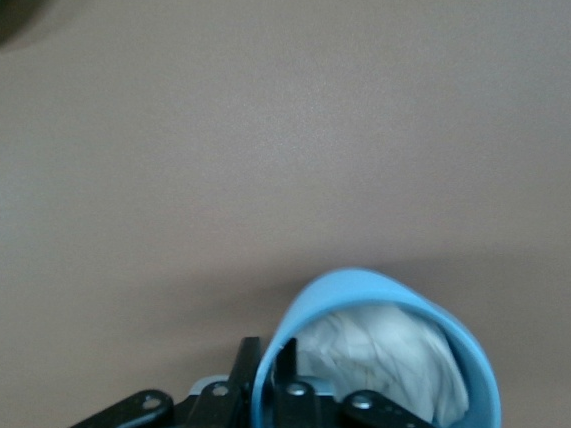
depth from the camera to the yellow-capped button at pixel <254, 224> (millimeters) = No yellow-capped button in view.
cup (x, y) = <452, 339>
